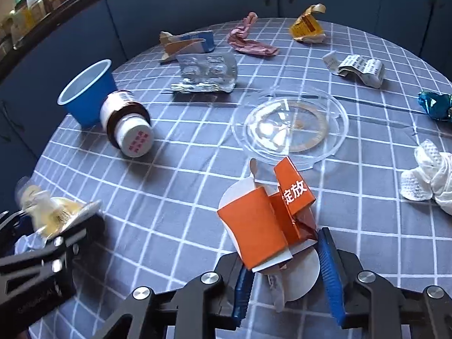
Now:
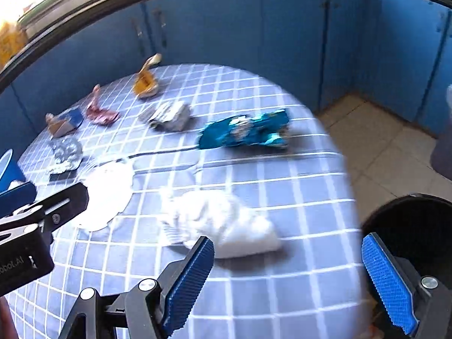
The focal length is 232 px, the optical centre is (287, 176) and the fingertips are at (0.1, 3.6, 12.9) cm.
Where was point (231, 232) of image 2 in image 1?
out of view
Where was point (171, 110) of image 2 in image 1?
[367, 64]
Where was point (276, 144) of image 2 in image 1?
out of view
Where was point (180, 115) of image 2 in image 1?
[380, 73]
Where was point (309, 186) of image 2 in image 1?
out of view
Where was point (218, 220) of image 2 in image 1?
out of view
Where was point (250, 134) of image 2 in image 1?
out of view
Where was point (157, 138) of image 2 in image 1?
[351, 87]
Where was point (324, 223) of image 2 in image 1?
out of view
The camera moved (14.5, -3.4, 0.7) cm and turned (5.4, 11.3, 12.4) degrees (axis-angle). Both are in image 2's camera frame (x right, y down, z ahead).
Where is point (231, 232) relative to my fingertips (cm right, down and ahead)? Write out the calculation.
Same point in image 1: out of view, so can't triangulate
Depth ≈ 13.6 cm
Right of the camera ≈ -3.4 cm
Down from the camera ≈ 3.4 cm
Offset = (right, down, depth) − fingertips = (-3.4, 3.4, 13.6) − (0.1, 3.6, 12.9) = (-3.5, -0.2, 0.7) cm
Would closing now pinch that exact spot? maybe
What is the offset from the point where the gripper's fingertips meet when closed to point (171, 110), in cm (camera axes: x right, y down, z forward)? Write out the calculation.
Same point in image 1: (367, 64)
Lens distortion: too large to triangulate
Depth ≈ 23.0 cm
Right of the camera ≈ -13.1 cm
Down from the camera ≈ -7.4 cm
Offset = (right, down, depth) − fingertips = (-13.1, -7.4, 23.0) − (0.1, 3.6, 12.9) = (-13.2, -11.0, 10.1) cm
Would closing now pinch that exact spot? no
